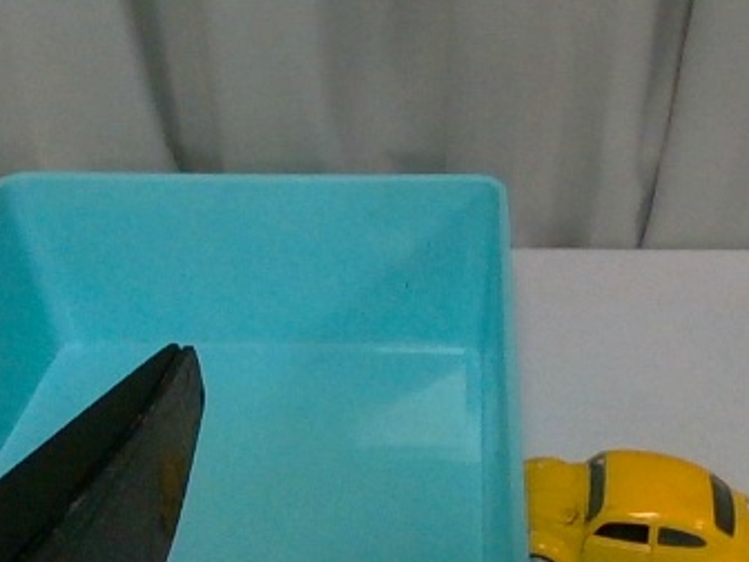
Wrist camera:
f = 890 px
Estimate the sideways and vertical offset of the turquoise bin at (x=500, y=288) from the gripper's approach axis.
Right: 0.6 cm / down: 15.8 cm.
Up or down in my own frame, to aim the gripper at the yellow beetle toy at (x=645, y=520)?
Down.
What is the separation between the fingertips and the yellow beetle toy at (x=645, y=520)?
~27.0 cm.
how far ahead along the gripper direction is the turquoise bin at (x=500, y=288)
~21.5 cm.
